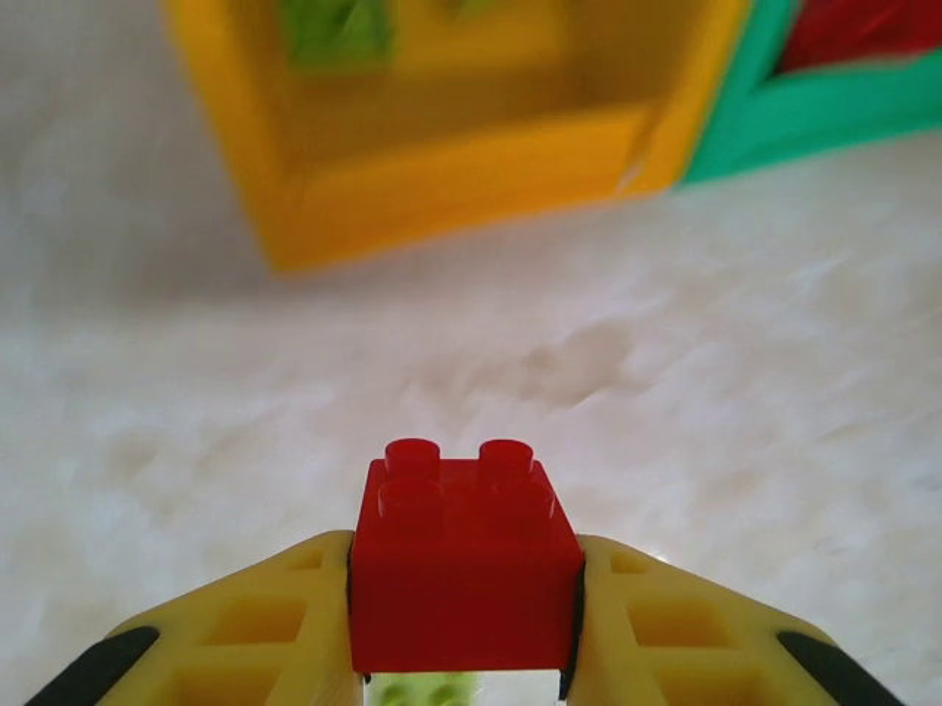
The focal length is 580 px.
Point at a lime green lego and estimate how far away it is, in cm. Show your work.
Pixel: (328, 33)
Edge pixels: (284, 33), (390, 33)
Apparent size = 390 − 284 = 106 px
Real size ≈ 3.2 cm
Distance = focal length × real size ÷ apparent size = 580 × 3.2 ÷ 106 = 17.5 cm
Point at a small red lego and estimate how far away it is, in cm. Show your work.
Pixel: (465, 555)
Edge pixels: (351, 556), (582, 556)
Apparent size = 582 − 351 = 231 px
Real size ≈ 3.2 cm
Distance = focal length × real size ÷ apparent size = 580 × 3.2 ÷ 231 = 8.0 cm
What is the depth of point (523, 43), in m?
0.188
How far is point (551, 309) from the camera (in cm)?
19.9
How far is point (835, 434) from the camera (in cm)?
22.6
